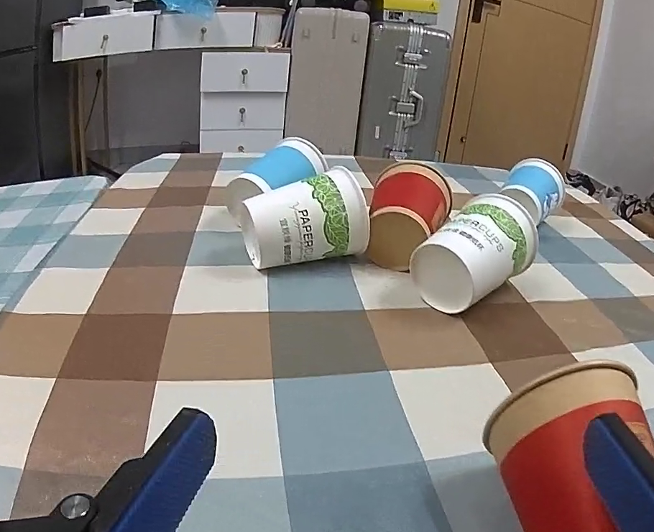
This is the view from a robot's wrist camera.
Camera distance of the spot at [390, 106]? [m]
1.741 m
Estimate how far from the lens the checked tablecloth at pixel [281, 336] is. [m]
0.291 m
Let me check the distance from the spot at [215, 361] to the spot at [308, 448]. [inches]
3.4 in
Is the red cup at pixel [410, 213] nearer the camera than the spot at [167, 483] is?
no
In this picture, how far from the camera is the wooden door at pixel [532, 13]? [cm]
219.9 cm
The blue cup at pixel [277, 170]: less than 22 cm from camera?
no
